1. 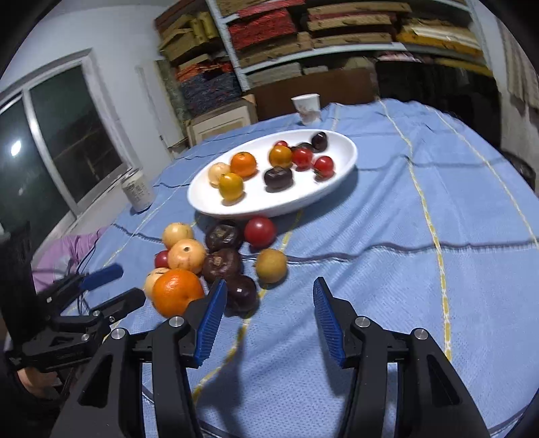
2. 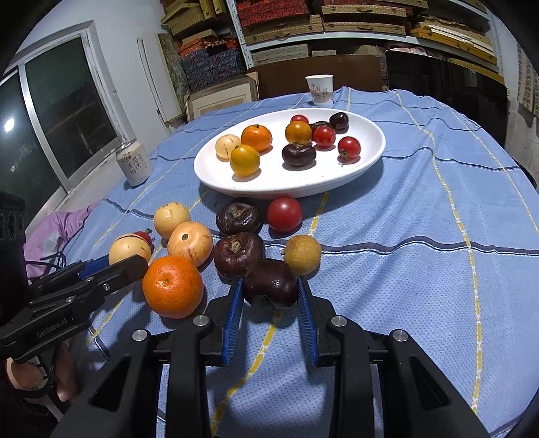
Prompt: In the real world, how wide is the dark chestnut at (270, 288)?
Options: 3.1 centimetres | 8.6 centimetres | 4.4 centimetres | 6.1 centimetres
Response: 3.1 centimetres

